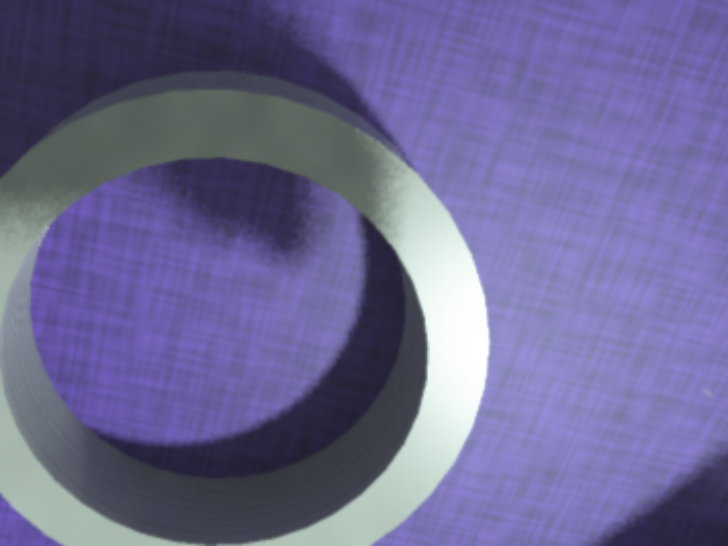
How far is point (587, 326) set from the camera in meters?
0.183

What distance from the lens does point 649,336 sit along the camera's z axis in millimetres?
185

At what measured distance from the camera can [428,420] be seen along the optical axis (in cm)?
15.8

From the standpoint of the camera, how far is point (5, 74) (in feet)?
0.495

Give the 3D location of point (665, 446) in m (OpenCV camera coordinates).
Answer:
(0.066, 0.039, 0.195)

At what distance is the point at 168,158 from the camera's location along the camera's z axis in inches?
5.35

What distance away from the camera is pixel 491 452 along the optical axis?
190 mm

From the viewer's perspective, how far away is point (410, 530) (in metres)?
0.195

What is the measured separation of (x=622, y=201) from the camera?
6.87 inches

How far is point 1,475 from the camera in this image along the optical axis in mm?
151
